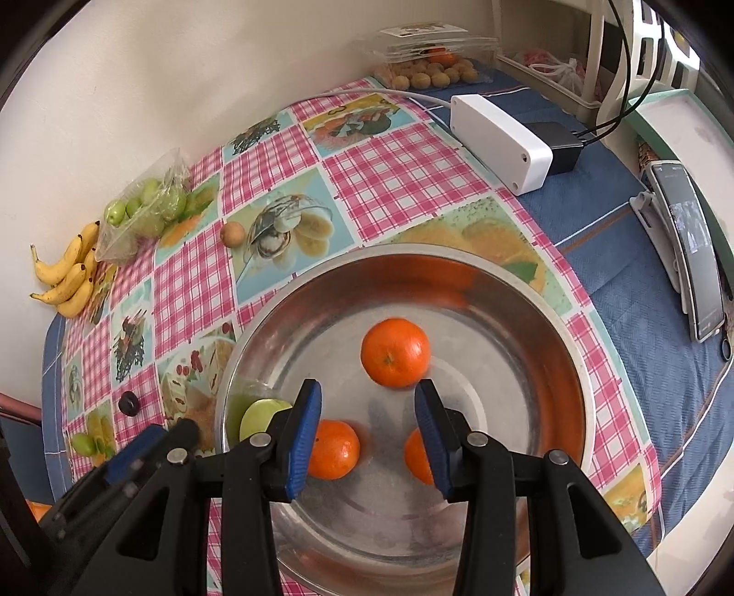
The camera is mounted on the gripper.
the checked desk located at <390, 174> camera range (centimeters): 23.6
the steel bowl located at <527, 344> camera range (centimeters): 15.0
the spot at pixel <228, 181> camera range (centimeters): 30.2
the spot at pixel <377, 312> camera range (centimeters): 19.1
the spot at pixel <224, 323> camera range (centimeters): 22.5
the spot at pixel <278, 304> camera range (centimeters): 17.8
